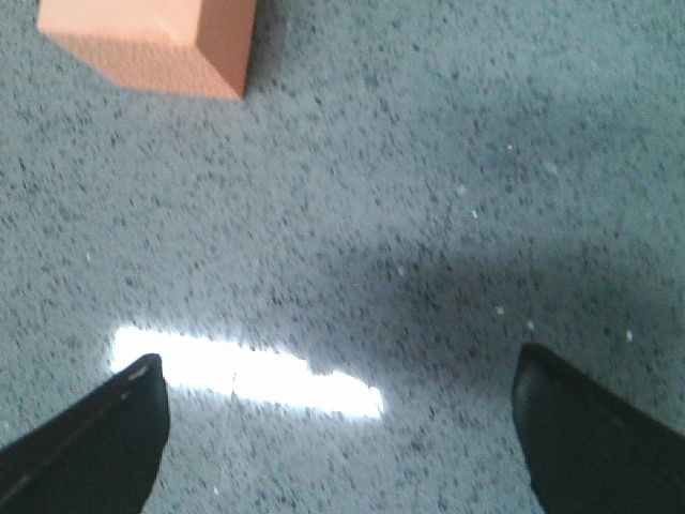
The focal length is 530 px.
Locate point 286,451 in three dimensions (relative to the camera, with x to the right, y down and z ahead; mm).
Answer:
(-23, 91, 233)

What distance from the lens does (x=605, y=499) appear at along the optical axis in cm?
8.3

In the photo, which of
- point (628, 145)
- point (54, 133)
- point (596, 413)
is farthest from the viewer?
point (54, 133)

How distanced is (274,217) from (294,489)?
0.393ft

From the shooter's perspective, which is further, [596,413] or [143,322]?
[143,322]

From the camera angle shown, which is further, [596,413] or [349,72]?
[349,72]

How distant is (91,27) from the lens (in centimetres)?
19.1

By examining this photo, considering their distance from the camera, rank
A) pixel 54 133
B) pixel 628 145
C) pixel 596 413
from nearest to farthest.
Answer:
1. pixel 596 413
2. pixel 628 145
3. pixel 54 133

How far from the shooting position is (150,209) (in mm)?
246

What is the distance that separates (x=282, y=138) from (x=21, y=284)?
141 mm

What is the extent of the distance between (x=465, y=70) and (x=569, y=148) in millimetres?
57

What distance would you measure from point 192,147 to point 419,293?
12.4 cm

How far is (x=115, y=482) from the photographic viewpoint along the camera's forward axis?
9.1 centimetres

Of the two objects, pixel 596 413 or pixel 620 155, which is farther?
pixel 620 155

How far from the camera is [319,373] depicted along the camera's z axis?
9.20 inches

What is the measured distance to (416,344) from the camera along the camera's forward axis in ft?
0.754

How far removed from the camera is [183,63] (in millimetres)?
207

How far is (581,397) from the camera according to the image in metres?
0.090

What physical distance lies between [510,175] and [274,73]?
116 millimetres

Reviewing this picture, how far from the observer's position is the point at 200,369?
0.784ft

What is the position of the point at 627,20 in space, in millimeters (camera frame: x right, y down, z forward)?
(124, -96, 228)

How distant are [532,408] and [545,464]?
0.034 ft

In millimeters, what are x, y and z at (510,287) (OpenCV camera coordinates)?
(73, 18, 227)
